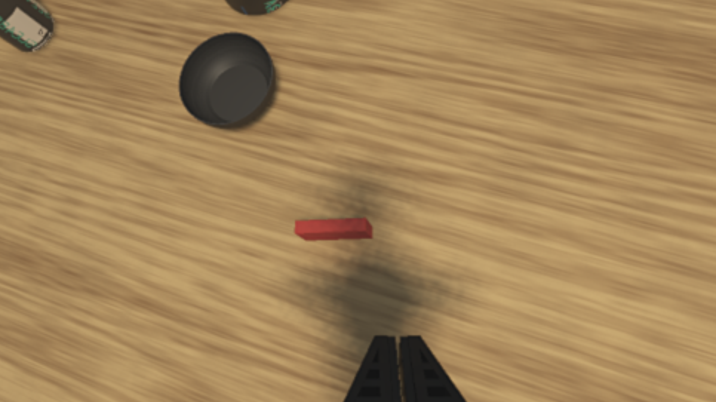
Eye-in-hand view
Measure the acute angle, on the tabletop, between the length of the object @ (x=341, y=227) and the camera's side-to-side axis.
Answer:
0°
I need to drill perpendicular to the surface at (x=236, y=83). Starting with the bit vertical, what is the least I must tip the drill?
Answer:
0°
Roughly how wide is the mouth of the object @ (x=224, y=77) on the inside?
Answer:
8.9 cm
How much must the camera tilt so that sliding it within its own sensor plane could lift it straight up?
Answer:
70°
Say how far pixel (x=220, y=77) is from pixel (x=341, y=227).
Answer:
21.0 cm
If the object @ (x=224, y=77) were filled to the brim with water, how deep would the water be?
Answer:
2.9 cm
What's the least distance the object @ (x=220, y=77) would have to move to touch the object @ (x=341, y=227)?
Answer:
10.7 cm
